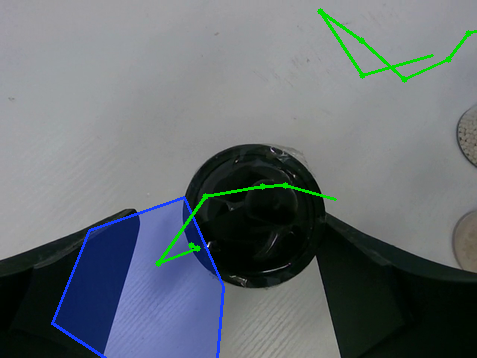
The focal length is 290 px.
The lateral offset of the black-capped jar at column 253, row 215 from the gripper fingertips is 0.5 in right.
